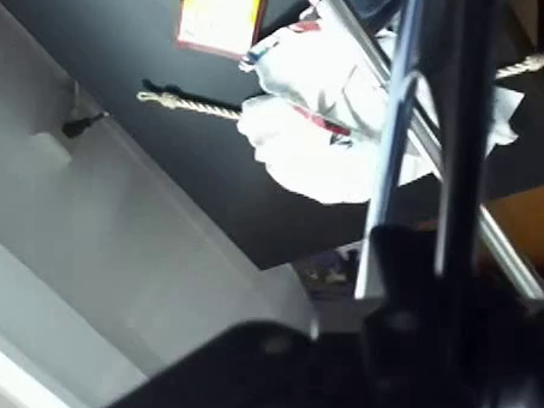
I'd like the distance from the camera to point (221, 208).
134.1 cm, roughly.
Tell me the distance from the camera to point (302, 0).
Around 104.8 cm.
Could you check which is nearer to the camera, point (91, 375) or point (347, 69)?
Point (347, 69), it seems.
What is the depth value of point (181, 307)?
162.9 cm from the camera.
